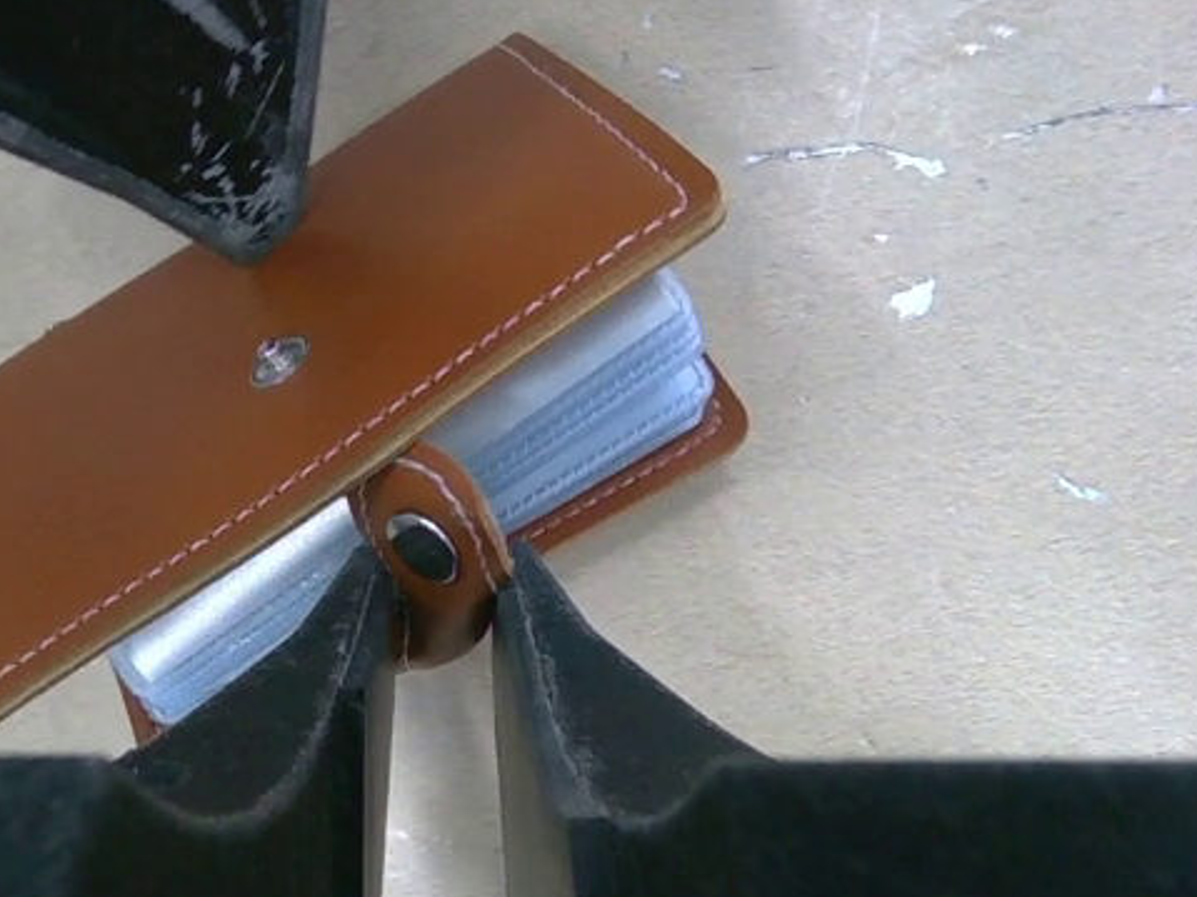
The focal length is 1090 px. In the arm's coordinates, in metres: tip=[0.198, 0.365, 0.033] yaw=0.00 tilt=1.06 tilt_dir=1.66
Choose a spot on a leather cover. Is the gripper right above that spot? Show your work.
Leather cover: at (508, 198)
Where the gripper would land: (441, 563)
Gap right in the picture ≈ 0.012 m
Gap up in the picture ≈ 0.044 m
Picture right, in the arm's axes = (cos(yaw), sin(yaw)) = (cos(0.00), sin(0.00)) = (1.000, 0.000)
Picture up, in the arm's axes = (-sin(yaw), cos(yaw)) = (0.000, 1.000)
Move = gap right × picture right + gap up × picture up = 0.012 × (1.000, 0.000) + 0.044 × (0.000, 1.000) = (0.012, 0.044) m
New position = tip + move = (0.198, 0.365) + (0.012, 0.044) = (0.210, 0.409) m
Distance to move = √(0.012² + 0.044²) = 0.046 m
Lined up (within 0.02 m)? 0.046 ≥ 0.02, so no
